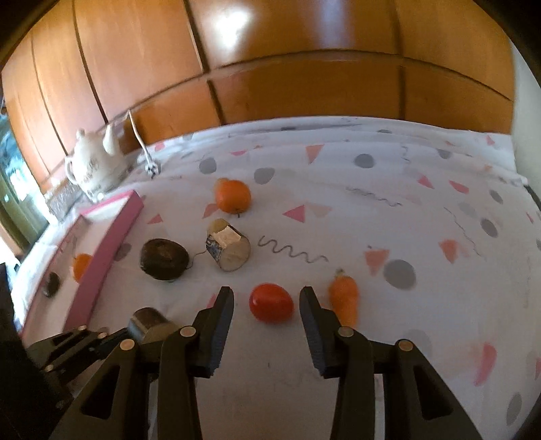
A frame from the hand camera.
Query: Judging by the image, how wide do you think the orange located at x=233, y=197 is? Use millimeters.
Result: approx. 39 mm
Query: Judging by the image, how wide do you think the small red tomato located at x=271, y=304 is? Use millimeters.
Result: approx. 29 mm
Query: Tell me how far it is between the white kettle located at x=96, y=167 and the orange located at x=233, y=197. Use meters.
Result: approx. 0.416 m
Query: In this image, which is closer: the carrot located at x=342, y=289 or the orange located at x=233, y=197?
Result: the carrot
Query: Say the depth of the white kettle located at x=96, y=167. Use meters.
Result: approx. 0.354 m
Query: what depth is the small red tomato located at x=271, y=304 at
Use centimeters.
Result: approx. 12.9 cm
